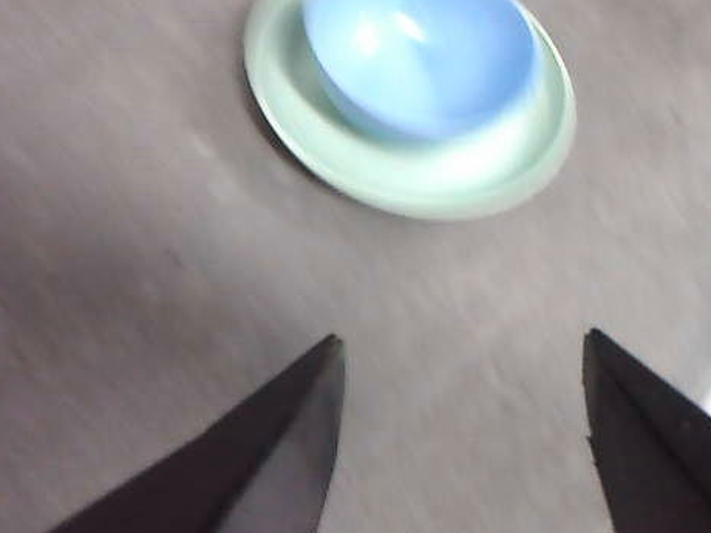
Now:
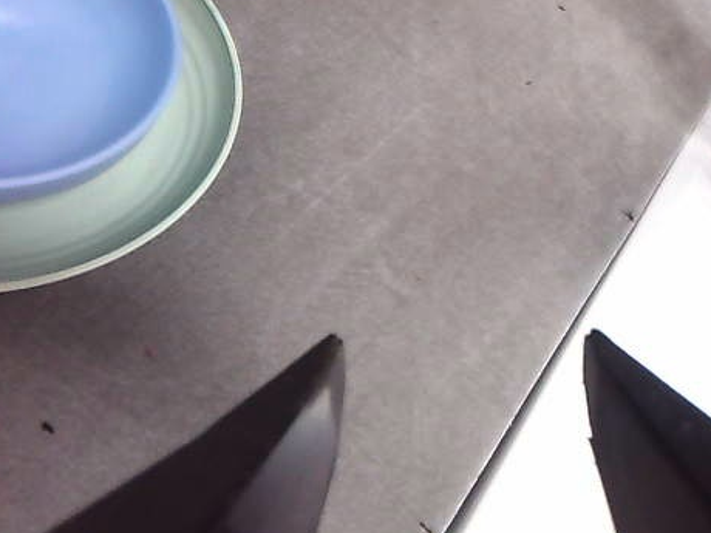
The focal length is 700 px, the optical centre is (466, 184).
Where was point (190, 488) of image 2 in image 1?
on the gripper
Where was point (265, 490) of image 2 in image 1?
on the gripper
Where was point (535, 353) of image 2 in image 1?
hidden
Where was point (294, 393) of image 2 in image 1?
on the gripper
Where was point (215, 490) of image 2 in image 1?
on the gripper
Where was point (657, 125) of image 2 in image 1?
out of view
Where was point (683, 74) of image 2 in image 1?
out of view
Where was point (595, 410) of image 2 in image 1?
on the gripper
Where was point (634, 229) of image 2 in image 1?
out of view
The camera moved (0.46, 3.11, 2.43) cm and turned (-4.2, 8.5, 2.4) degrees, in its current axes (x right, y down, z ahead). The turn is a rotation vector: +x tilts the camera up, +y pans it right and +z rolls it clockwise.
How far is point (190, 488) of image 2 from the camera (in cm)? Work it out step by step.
In image 1: it moves with the camera, so can't triangulate
Depth ≈ 7.6 cm
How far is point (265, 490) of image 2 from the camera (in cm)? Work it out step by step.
In image 1: it moves with the camera, so can't triangulate
Depth ≈ 8.5 cm
